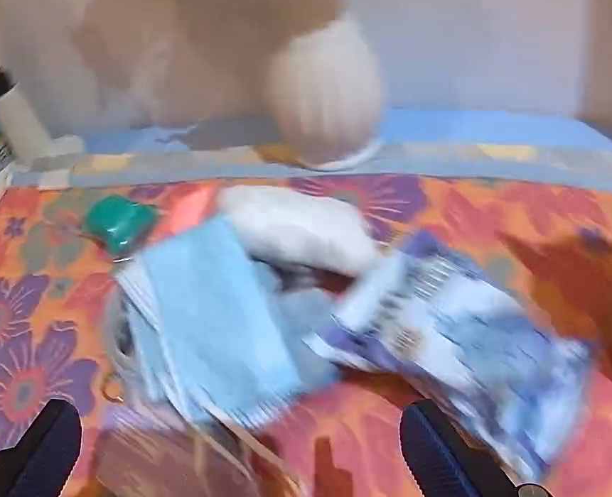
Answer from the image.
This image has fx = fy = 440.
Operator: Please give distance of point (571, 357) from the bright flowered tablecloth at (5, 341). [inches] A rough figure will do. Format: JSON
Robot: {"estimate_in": 14}
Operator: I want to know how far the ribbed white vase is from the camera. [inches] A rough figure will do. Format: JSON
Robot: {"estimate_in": 12}
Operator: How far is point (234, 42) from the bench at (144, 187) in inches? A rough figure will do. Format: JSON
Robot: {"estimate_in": null}
